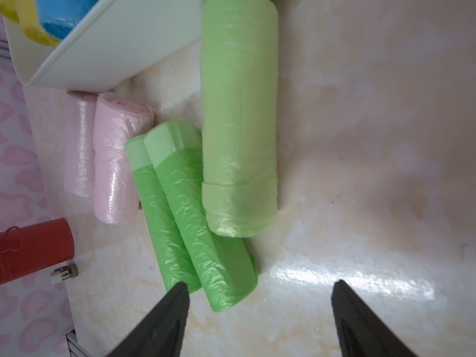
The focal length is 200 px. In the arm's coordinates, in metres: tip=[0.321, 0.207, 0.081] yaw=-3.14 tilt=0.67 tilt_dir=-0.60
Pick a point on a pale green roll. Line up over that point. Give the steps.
Pale green roll: at (240, 35)
Spot straight below the gripper: (307, 242)
Offset right in the picture ≈ -0.026 m
Offset up in the picture ≈ 0.124 m
Picture right, in the arm's axes = (cos(yaw), sin(yaw)) = (cos(-3.14), sin(-3.14)) = (-1.000, -0.002)
Picture up, in the arm's axes = (-sin(yaw), cos(yaw)) = (0.002, -1.000)
Move = offset right × picture right + offset up × picture up = -0.026 × (-1.000, -0.002) + 0.124 × (0.002, -1.000) = (0.026, -0.124) m
Target = tip + move = (0.321, 0.207) + (0.026, -0.124) = (0.347, 0.083) m
Length of the move = √(0.026² + (-0.124)²) = 0.127 m
Lined up already (within 0.02 m)? 0.127 ≥ 0.02, so no
